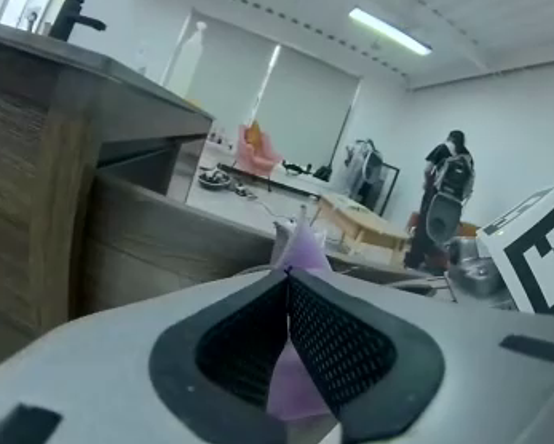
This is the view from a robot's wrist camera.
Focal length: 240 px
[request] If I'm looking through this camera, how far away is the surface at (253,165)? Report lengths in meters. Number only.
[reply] 3.44
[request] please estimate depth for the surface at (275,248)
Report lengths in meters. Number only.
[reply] 0.21
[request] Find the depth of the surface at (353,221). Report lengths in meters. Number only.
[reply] 1.62
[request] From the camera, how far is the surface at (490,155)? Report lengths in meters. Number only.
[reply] 2.39
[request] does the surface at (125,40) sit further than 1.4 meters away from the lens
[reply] yes
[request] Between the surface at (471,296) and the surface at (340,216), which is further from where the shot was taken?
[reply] surface at (340,216)
